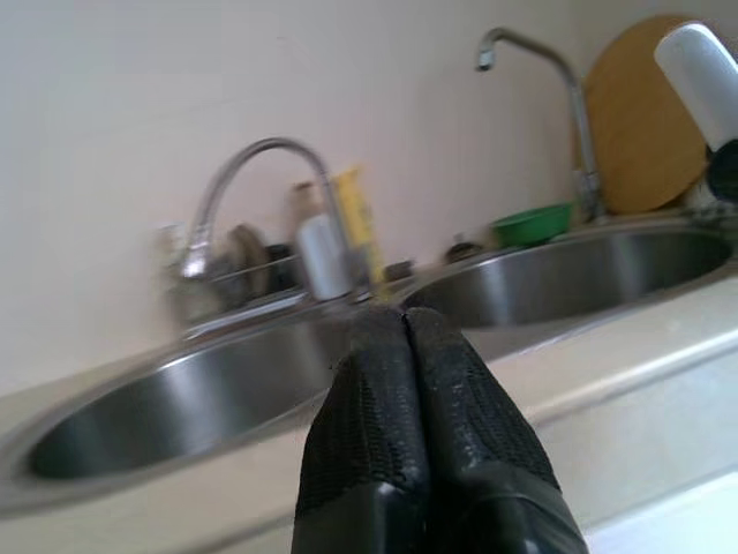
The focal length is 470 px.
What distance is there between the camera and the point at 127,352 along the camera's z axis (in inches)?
28.99

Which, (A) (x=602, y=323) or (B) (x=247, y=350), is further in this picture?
(B) (x=247, y=350)

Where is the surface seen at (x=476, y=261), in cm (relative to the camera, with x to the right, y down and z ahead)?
(16.6, -2.6, 74.7)

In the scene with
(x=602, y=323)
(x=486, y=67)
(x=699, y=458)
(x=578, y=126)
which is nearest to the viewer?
(x=699, y=458)

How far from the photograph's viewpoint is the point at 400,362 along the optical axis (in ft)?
0.23

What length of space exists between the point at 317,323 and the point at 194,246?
20.8cm

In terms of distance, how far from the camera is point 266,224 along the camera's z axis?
2.483 feet

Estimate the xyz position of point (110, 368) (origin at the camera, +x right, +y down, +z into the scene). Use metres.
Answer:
(-0.390, 0.135, 0.691)

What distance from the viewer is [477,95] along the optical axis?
2.698ft

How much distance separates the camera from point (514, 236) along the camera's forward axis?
0.75 meters

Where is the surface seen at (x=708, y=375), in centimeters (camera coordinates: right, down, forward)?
(18.9, 5.5, 26.2)

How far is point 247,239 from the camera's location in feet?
2.24

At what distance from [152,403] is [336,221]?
13.58 inches

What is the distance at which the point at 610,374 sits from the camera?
0.26 metres

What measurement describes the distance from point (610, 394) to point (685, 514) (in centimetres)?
9.5

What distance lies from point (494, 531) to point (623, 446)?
0.785 feet

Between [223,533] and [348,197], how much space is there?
1.896 ft

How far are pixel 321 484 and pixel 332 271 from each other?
2.172ft

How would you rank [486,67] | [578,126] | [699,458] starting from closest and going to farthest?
[699,458] < [486,67] < [578,126]

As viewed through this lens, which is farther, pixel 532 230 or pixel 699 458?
pixel 532 230

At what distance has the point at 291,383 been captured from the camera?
0.67 meters

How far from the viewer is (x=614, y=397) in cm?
25.2
